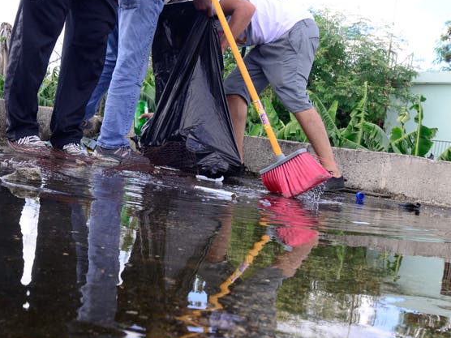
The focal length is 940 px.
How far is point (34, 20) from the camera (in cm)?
363.0
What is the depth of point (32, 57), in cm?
365.3
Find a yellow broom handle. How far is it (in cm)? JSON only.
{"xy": [227, 32], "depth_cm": 415.3}
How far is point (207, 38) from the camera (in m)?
4.250
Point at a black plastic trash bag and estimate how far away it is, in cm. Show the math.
Pixel: (190, 98)
Endpoints: (179, 3), (197, 172)
Span in pixels = √((197 − 179)² + (172 − 3)²) = 170 px
Real span ≈ 76.2 cm
Distance = focal length × real span / span in pixels = 940 × 76.2 / 170 = 421.3 cm
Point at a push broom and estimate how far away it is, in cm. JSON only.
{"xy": [285, 165], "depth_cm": 398.3}
